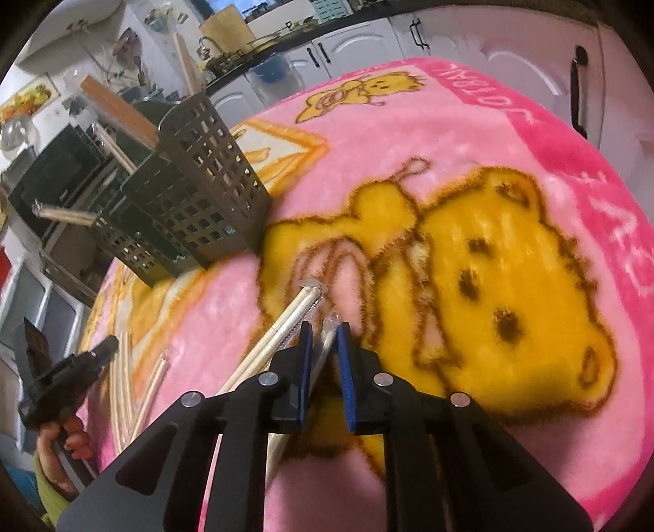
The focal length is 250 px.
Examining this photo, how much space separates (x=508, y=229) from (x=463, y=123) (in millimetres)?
124

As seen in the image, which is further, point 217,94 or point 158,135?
point 217,94

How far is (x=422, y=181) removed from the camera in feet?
0.507

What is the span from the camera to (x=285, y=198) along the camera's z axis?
0.695ft

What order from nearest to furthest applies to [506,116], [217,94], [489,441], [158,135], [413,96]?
[489,441], [158,135], [506,116], [413,96], [217,94]

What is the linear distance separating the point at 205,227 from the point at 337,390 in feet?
0.471

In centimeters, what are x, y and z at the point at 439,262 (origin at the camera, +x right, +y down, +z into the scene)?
(5.9, -0.4, 11.9)

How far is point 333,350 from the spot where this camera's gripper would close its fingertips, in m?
0.012

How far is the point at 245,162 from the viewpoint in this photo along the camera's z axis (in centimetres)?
19.1

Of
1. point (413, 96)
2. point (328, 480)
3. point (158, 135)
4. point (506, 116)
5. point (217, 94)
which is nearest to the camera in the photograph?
point (328, 480)

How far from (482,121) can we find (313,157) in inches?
6.61

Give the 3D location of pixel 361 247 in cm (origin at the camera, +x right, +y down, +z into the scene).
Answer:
(2.2, -1.2, 14.6)

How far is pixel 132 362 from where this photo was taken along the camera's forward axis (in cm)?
18.8

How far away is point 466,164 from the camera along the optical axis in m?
0.143

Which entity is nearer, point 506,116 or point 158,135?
point 158,135

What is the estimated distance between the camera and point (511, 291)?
94 mm

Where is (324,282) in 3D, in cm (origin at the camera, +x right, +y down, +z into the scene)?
(0.0, 0.8, 14.4)

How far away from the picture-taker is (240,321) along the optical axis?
15.5 centimetres

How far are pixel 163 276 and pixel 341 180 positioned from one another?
0.682 feet

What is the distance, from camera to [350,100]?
310mm

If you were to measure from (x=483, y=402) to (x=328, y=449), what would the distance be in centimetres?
6.9

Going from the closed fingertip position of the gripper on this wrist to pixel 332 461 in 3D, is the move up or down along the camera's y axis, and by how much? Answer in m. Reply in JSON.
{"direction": "down", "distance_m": 0.047}

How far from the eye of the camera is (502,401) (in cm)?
7.1

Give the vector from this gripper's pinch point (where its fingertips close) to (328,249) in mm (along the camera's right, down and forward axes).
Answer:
(1, -49, 28)

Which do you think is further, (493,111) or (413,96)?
(413,96)

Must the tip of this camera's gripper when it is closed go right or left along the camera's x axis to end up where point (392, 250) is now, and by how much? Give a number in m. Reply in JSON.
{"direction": "right", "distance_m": 0.036}

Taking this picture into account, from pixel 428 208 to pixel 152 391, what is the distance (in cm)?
24.2
